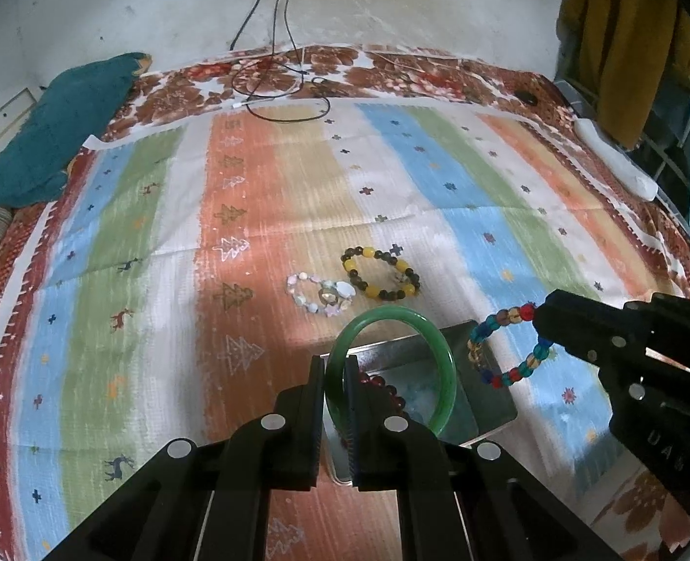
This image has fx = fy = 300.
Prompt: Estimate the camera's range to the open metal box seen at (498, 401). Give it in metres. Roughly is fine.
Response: 0.20 metres

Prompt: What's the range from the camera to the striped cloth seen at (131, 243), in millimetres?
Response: 328 millimetres

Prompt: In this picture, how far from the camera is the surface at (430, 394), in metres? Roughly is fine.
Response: 0.25 metres

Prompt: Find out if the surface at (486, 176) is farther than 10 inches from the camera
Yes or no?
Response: Yes

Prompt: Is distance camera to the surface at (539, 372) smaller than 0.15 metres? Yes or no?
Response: No

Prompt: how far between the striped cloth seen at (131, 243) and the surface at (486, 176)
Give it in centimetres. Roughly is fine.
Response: 58 centimetres

